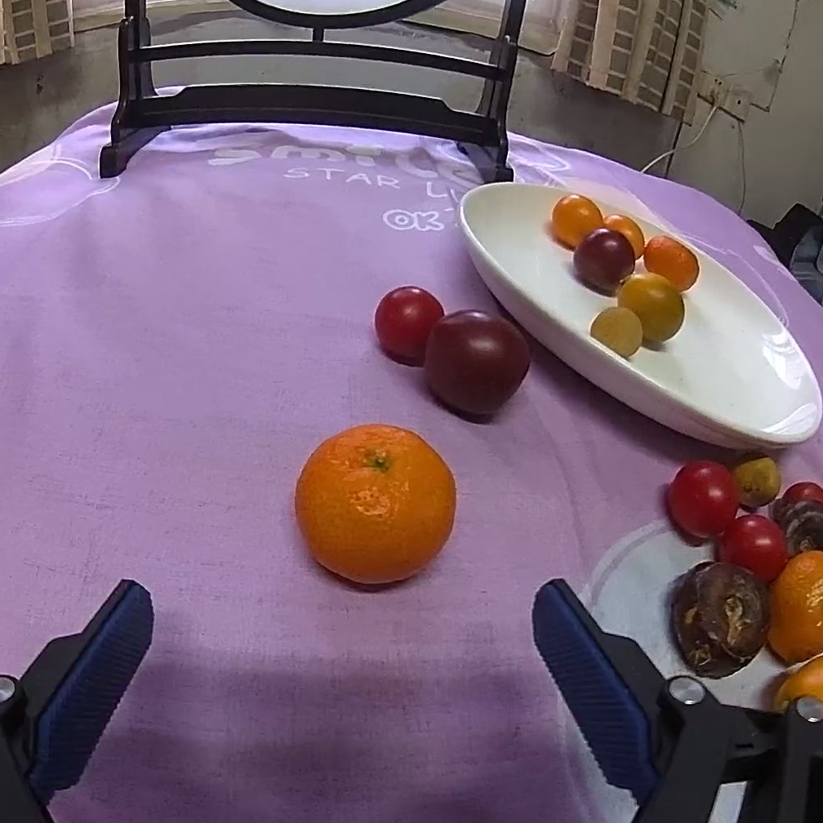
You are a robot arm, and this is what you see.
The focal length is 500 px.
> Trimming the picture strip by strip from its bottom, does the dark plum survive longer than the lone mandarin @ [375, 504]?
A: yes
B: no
A
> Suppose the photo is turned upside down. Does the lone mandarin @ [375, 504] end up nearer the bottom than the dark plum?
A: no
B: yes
A
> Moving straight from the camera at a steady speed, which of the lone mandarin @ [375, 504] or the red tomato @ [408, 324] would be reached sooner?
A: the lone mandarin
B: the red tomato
A
